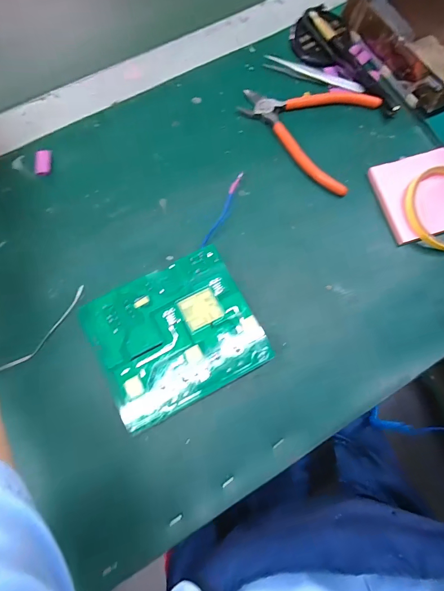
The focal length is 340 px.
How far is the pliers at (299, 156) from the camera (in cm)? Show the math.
Edge pixels: (237, 109), (375, 109)
True span across the line of sight ~ 14.7 cm
Span in the image = 375 - 237 = 138 px
Distance = focal length * true span / span in the image = 340 * 14.7 / 138 = 36.2 cm
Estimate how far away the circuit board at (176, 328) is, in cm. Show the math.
Edge pixels: (105, 371), (245, 301)
True span across the line of sight ~ 13.7 cm
Span in the image = sqrt((245 - 105)**2 + (371 - 301)**2) = 157 px
Distance = focal length * true span / span in the image = 340 * 13.7 / 157 = 29.7 cm
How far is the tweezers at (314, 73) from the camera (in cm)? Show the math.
Edge pixels: (266, 59), (362, 86)
True span across the line of sight ~ 11.1 cm
Span in the image = sqrt((362 - 266)**2 + (86 - 59)**2) = 100 px
Distance = focal length * true span / span in the image = 340 * 11.1 / 100 = 37.7 cm
